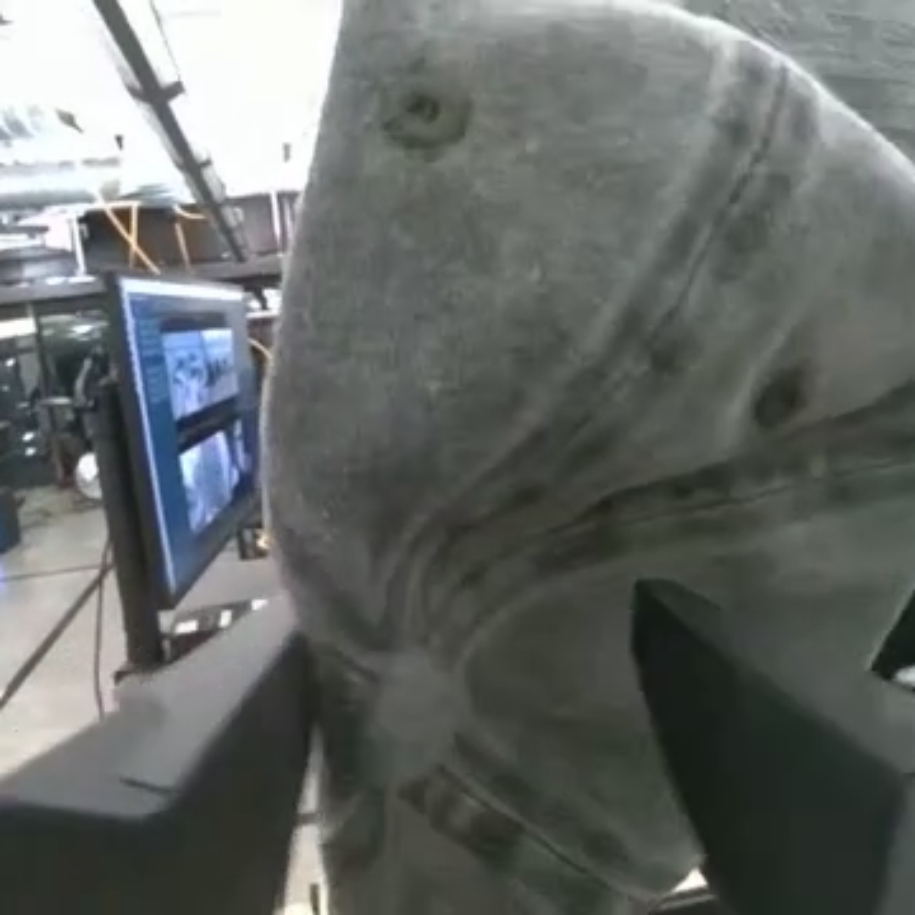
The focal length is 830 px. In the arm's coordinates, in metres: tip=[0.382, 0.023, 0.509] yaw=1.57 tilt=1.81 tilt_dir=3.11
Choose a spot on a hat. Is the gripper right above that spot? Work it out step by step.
Hat: pixel (639, 382)
Where the gripper would land: (493, 808)
Gap right in the picture ≈ 0.021 m
Gap up in the picture ≈ -0.018 m (measured parallel to the ground, though from here the point appears above the landing spot)
Picture right, in the arm's axes = (cos(yaw), sin(yaw)) = (cos(1.57), sin(1.57)) = (0.001, 1.000)
Picture up, in the arm's axes = (-sin(yaw), cos(yaw)) = (-1.000, 0.001)
Move = gap right × picture right + gap up × picture up = 0.021 × (0.001, 1.000) + (-0.018) × (-1.000, 0.001) = (0.018, 0.021) m
Target = tip + move = (0.382, 0.023) + (0.018, 0.021) = (0.400, 0.044) m
Distance to move = √(0.018² + 0.021²) = 0.028 m
Lined up (within 0.02 m)? 0.028 ≥ 0.02, so no
